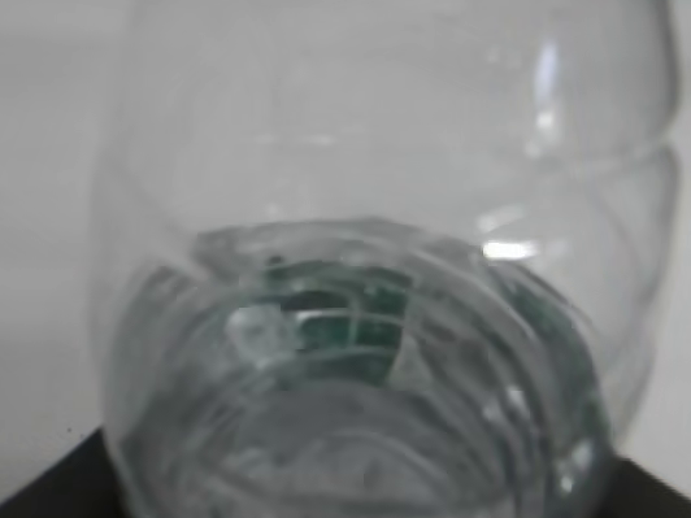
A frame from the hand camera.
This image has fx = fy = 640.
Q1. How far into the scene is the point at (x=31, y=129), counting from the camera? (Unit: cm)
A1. Approximately 29.5 cm.

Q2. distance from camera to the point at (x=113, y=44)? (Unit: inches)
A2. 14.4 in from the camera.

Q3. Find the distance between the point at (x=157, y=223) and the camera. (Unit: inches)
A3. It's about 10.0 in away.

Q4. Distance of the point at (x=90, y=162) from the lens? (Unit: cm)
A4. 27.6 cm.

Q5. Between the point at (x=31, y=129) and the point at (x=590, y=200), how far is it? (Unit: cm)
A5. About 25.5 cm.

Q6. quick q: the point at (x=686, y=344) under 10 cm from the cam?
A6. No

